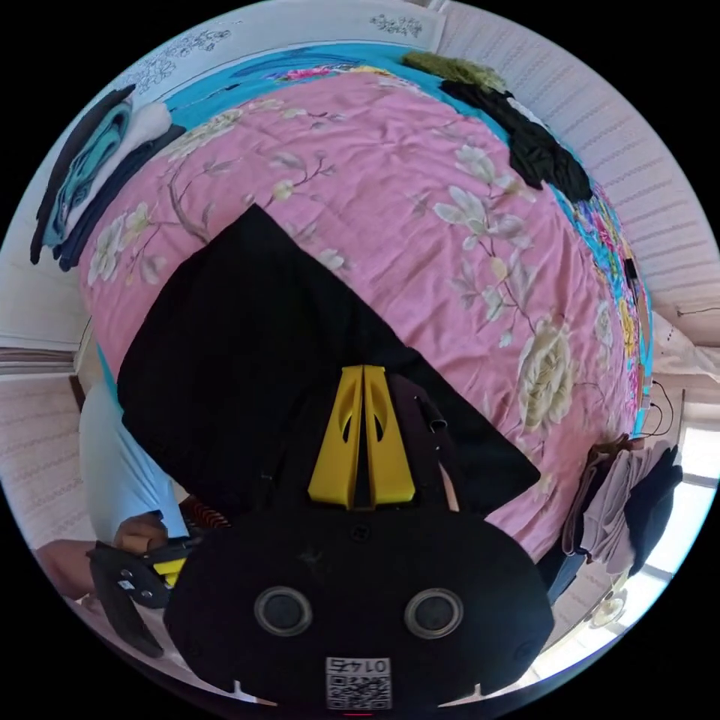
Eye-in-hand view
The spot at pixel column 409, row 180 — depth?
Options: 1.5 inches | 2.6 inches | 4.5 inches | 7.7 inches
7.7 inches
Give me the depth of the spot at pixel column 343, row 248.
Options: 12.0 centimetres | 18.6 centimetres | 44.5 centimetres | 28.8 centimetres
18.6 centimetres
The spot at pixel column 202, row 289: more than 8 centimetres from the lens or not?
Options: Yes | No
Yes
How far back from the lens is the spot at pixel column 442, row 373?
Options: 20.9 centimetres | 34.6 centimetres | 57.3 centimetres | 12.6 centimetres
20.9 centimetres
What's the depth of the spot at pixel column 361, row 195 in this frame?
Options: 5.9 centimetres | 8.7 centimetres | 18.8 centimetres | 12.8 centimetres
18.8 centimetres
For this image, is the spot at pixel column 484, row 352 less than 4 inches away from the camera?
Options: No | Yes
No
